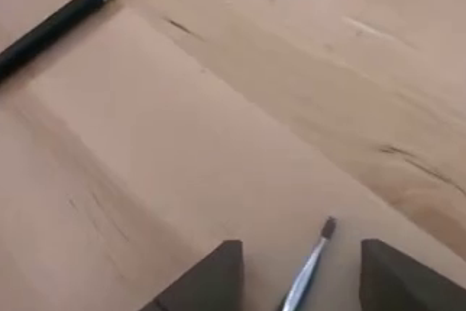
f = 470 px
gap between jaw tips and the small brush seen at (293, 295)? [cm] 1.9
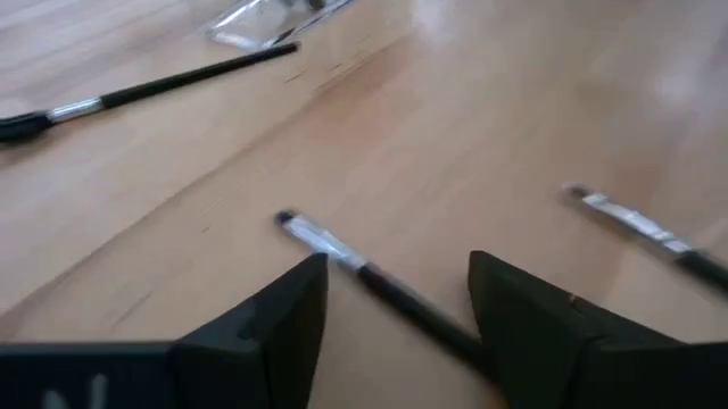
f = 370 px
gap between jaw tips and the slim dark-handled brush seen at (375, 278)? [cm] 0.8
